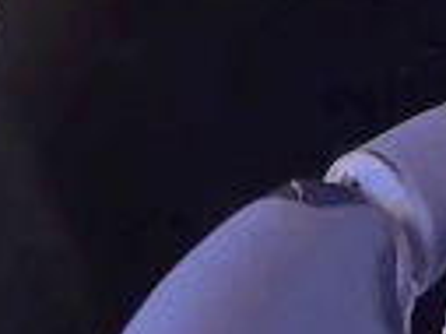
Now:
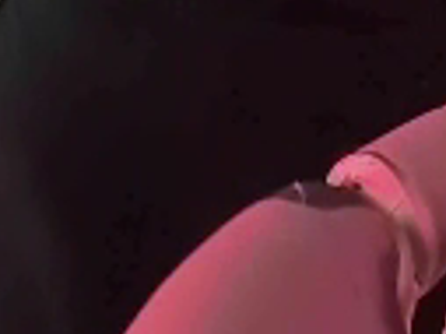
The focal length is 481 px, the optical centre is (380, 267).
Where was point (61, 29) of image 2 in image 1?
[60, 14]
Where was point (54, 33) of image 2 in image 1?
[53, 17]
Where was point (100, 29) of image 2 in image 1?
[99, 11]
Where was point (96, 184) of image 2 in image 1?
[101, 165]
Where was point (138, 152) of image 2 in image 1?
[142, 131]
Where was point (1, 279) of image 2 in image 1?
[8, 266]
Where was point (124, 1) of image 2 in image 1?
out of view
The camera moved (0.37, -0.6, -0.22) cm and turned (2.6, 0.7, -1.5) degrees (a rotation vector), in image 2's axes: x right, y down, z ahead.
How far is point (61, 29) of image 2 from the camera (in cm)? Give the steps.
Match in image 1: (60, 14)
Lens distortion: too large to triangulate
Estimated depth ≈ 96.1 cm
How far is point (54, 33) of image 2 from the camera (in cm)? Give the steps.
Match in image 1: (53, 17)
Lens distortion: too large to triangulate
Estimated depth ≈ 96.6 cm
